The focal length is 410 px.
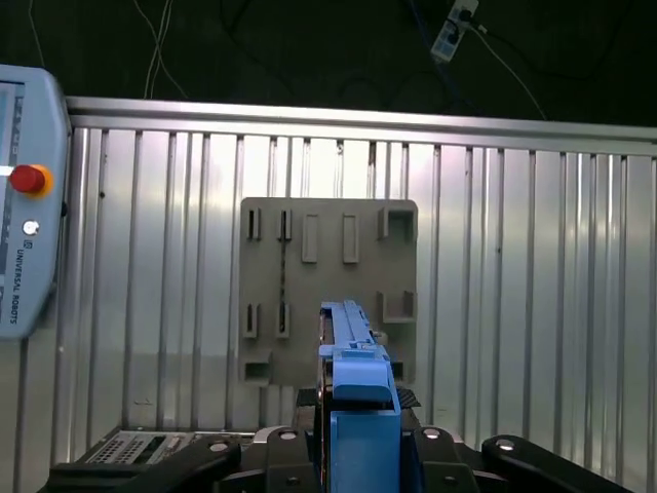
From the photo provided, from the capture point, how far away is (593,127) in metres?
0.504

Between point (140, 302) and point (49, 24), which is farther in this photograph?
point (49, 24)

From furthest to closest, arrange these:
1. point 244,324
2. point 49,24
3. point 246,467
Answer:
point 49,24 > point 244,324 > point 246,467

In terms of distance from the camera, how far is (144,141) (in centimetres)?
48.2

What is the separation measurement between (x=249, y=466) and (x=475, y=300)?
0.441 metres

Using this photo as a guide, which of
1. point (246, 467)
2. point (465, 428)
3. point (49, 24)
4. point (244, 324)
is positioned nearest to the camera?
point (246, 467)

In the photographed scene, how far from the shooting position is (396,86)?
1.354 meters

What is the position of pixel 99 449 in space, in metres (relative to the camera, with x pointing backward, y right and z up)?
(-0.407, -0.230, -0.200)

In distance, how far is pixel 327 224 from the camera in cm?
47.8

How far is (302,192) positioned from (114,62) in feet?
3.936

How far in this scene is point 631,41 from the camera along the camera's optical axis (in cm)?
141.1

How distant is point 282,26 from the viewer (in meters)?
1.340

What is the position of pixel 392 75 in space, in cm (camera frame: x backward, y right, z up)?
(-135.3, 22.2, 58.5)

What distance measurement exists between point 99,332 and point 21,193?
17.4cm

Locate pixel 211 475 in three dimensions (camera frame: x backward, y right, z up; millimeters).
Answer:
(-98, -28, -54)

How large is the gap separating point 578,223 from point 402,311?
254 mm

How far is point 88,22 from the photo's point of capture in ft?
4.351

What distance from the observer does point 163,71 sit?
4.353 ft

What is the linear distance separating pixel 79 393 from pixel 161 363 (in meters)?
0.101

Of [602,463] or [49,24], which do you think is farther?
[49,24]

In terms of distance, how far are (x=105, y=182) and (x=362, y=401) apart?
18.46 inches

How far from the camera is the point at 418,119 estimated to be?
0.496 meters

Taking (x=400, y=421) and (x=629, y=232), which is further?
(x=629, y=232)
